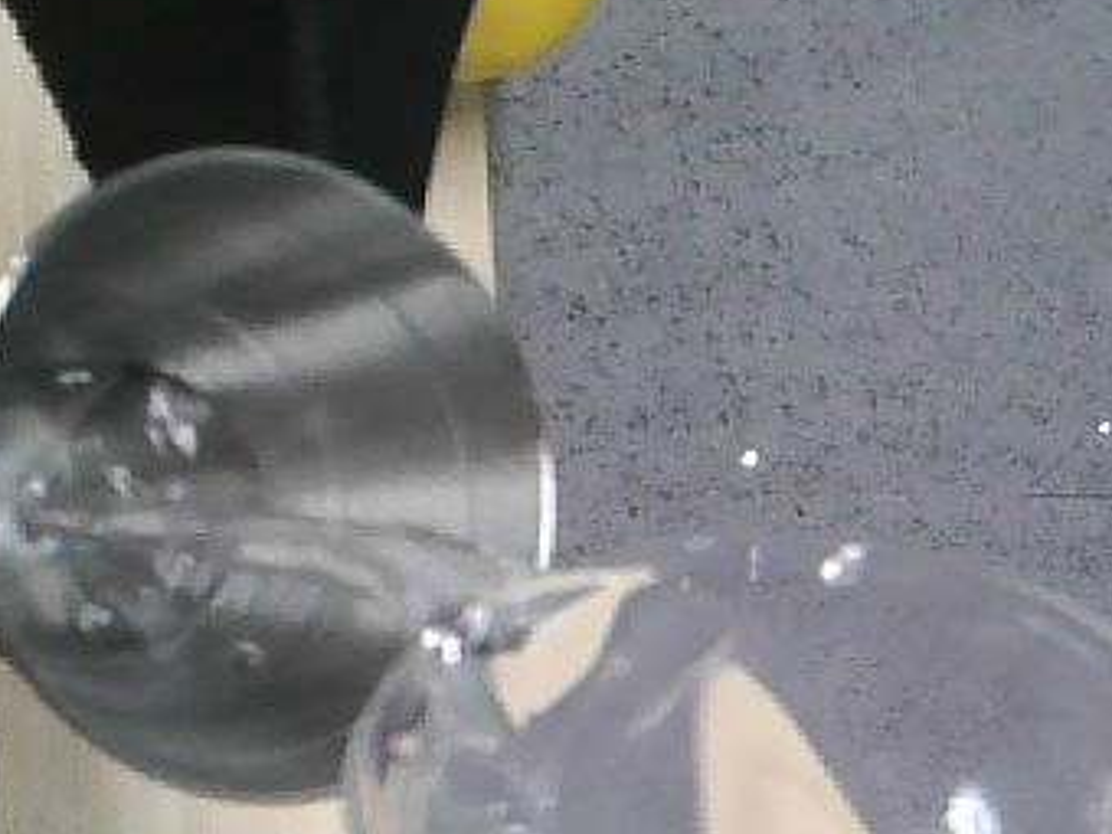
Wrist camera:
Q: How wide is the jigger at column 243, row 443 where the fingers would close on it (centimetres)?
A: 4.4
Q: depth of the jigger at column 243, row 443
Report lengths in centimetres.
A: 13.2
